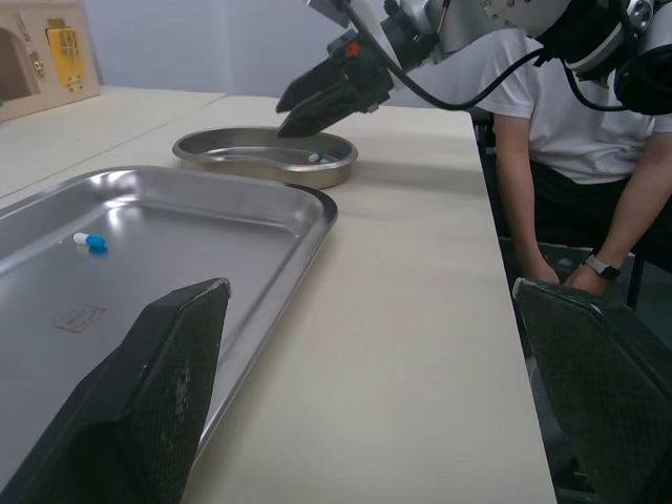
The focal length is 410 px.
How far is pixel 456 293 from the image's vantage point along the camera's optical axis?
24.7cm

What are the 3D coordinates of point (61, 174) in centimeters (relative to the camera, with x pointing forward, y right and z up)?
(38.4, -26.2, 7.3)

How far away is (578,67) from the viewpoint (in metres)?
0.32

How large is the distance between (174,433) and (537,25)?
1.189 ft

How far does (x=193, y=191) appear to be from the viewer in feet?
1.06

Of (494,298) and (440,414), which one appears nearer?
(440,414)

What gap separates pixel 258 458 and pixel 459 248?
7.74 inches

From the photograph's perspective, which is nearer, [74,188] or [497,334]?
[497,334]

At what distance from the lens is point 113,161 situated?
1.380 ft

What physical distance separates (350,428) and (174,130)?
471 mm

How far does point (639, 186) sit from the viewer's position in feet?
2.86

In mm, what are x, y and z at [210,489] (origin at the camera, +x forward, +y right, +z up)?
(143, -45, -83)

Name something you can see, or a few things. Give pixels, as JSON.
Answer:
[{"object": "white shirt", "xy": [567, 116]}]

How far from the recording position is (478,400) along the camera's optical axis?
0.593ft

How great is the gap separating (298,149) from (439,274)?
0.24 meters

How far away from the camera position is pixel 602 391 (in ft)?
0.23

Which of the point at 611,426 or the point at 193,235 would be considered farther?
the point at 193,235

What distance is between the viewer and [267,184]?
0.31 metres
